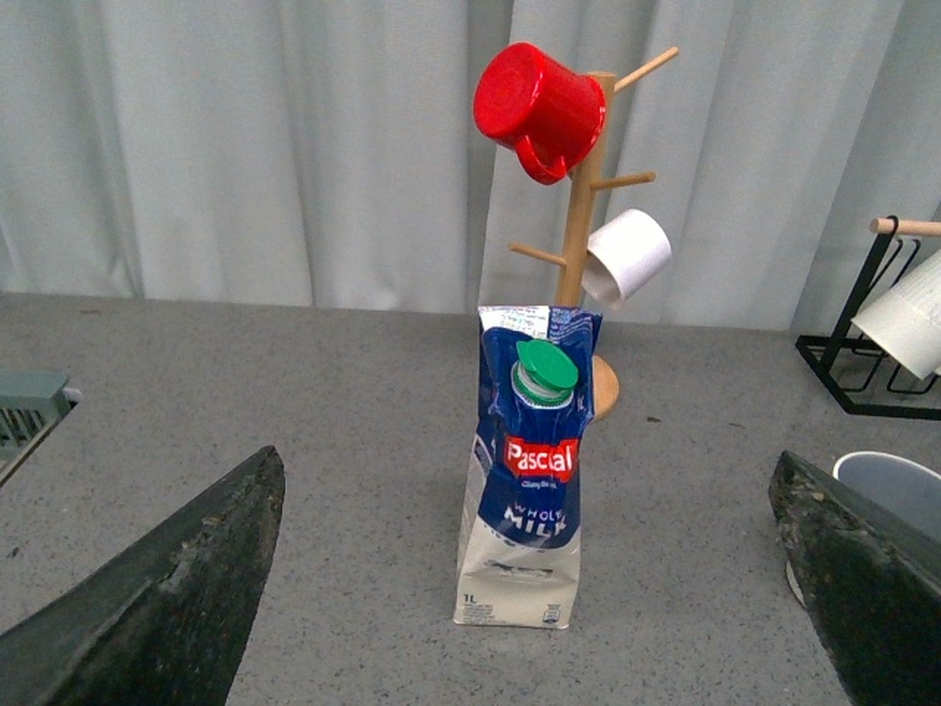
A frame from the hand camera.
> Jaw opening for the cup at (540,109)? No need to be exact.
about 9 centimetres
> How far into the scene is the cup at (540,109), counting from the camera? No need to be exact.
about 39 centimetres
